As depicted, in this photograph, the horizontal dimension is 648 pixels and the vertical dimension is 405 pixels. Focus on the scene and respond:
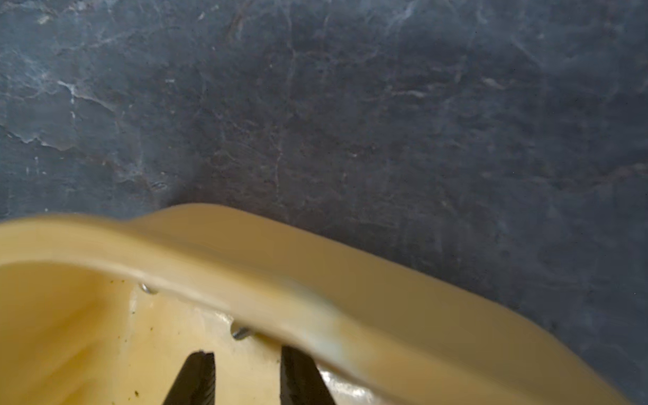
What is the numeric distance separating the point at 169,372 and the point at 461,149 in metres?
0.118

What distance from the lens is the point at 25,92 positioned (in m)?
0.109

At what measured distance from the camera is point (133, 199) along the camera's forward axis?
115mm

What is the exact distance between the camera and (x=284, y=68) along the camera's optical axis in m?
0.104

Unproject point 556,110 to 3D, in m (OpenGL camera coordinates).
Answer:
(0.057, 0.022, -0.104)

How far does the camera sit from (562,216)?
110 mm

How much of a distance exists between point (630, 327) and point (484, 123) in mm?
62

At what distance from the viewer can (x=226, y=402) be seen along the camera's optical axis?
0.124 m

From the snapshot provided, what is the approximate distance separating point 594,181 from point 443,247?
39mm

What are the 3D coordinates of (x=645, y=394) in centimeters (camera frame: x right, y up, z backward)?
(8.2, -4.7, -11.8)

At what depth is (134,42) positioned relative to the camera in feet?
0.343

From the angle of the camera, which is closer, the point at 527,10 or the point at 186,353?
the point at 527,10

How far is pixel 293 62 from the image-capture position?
0.341ft

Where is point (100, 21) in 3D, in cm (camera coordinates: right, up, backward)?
(-7.5, 5.7, -10.4)

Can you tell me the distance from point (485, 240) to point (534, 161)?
2.3cm

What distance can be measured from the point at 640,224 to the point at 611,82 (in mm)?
34

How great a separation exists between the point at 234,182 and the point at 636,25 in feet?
0.353

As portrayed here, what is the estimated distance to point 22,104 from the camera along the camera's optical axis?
11.0 centimetres

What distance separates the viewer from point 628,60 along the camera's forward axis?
10.1cm
